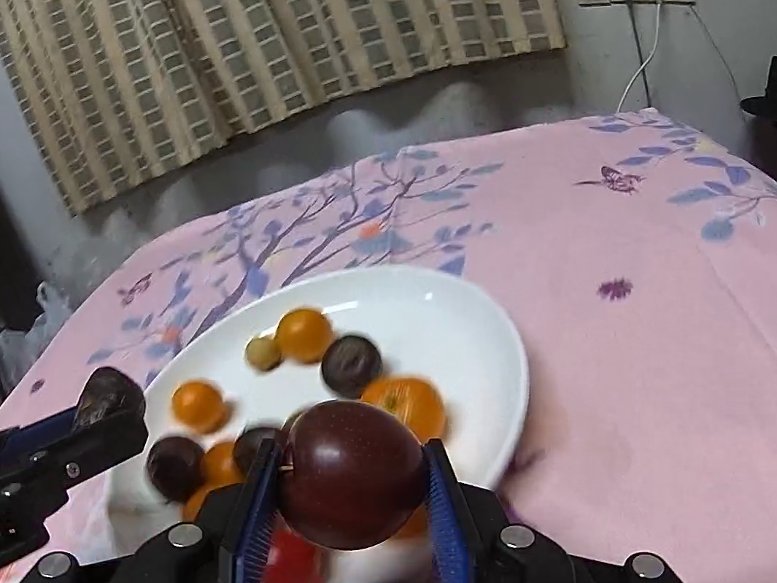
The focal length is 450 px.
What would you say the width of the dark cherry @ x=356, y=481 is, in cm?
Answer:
Around 3.5 cm, I'd say.
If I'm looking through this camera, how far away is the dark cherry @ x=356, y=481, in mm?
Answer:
Somewhere near 100 mm.
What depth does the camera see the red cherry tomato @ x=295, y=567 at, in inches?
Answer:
About 6.3 in.
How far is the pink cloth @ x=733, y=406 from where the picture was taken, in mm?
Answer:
Its depth is about 161 mm.
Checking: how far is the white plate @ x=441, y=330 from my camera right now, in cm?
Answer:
About 27.7 cm.
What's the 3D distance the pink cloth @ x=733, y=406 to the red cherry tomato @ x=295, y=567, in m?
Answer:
The distance is about 0.218 m.
